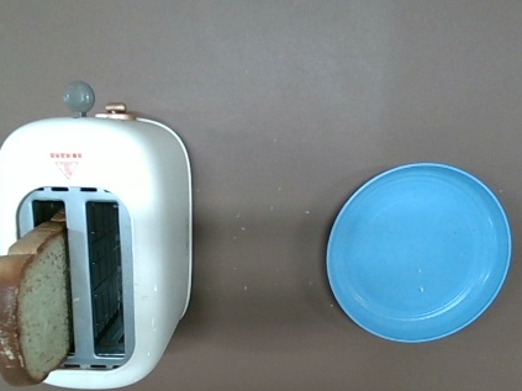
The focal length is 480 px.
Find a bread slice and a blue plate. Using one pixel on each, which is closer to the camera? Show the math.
Bread slice: at (30, 320), depth ~ 32.4 cm
Blue plate: at (418, 246), depth ~ 52.7 cm
Comparison: 32.4 < 52.7
Closer: bread slice
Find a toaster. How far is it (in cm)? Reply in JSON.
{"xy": [111, 167], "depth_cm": 35.6}
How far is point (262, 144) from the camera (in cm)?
50.9
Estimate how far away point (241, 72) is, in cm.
49.2
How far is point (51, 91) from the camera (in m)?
0.498
